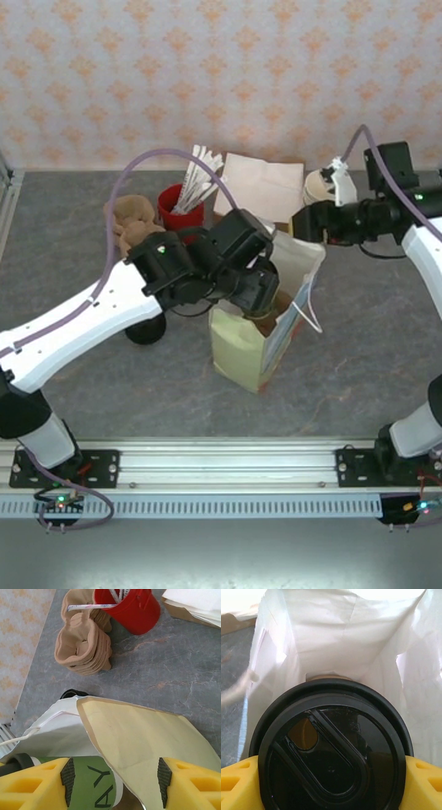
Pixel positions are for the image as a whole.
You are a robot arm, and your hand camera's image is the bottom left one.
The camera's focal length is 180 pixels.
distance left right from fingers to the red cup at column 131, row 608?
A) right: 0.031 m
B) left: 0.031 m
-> A
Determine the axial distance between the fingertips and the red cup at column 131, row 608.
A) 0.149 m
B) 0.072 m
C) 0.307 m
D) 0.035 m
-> C
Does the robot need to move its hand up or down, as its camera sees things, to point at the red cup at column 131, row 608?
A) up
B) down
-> A
